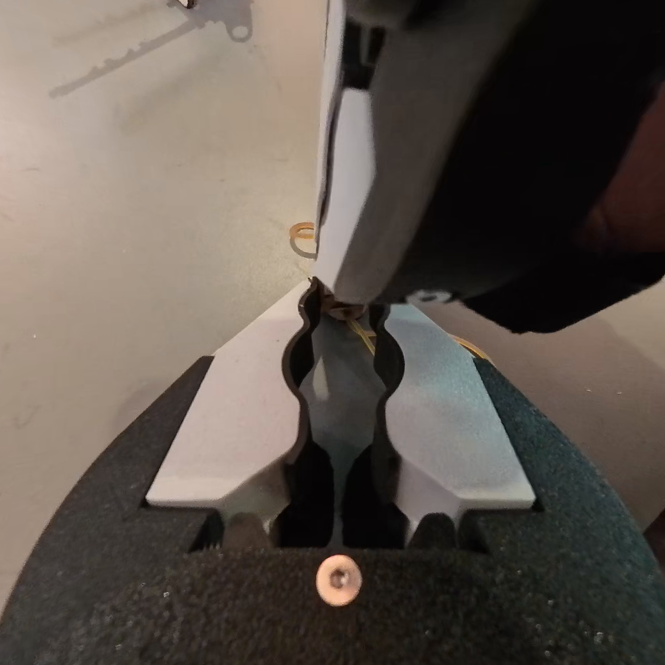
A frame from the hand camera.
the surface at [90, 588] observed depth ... 5.4 centimetres
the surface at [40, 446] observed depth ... 13.8 centimetres
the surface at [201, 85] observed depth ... 17.5 centimetres
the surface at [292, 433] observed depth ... 7.6 centimetres
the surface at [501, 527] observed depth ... 6.0 centimetres
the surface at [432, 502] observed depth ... 6.7 centimetres
